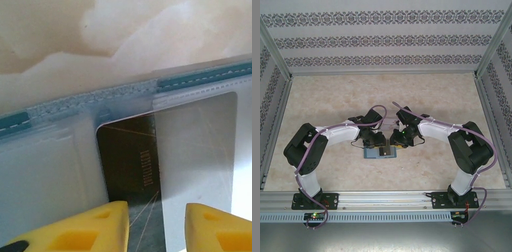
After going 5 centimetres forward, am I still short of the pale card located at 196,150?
No.
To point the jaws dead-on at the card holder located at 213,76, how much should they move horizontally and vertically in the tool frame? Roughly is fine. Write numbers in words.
Right two centimetres / up four centimetres.
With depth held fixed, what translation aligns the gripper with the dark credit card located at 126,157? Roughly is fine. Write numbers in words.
Left one centimetre / up two centimetres.
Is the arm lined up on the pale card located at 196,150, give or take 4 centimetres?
Yes.
